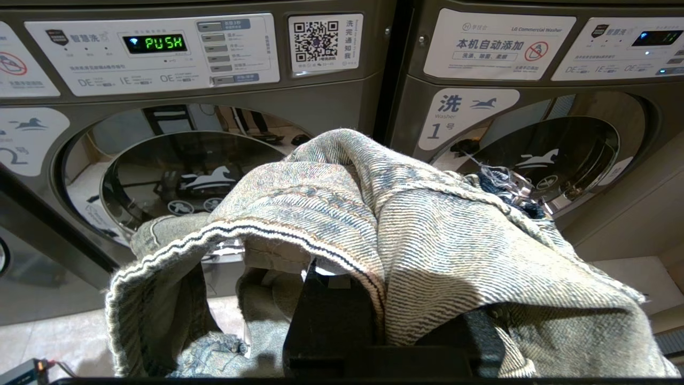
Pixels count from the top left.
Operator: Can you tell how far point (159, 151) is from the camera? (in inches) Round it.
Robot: Depth: 24 inches.
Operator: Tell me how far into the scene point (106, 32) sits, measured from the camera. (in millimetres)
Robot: Somewhere near 411 millimetres.
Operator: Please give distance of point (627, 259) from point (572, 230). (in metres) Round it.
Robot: About 0.47 metres apart.
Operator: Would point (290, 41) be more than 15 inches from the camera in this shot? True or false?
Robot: true
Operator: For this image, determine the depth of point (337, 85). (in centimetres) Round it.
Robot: Close to 55 centimetres.
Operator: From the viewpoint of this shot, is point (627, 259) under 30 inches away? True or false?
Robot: false
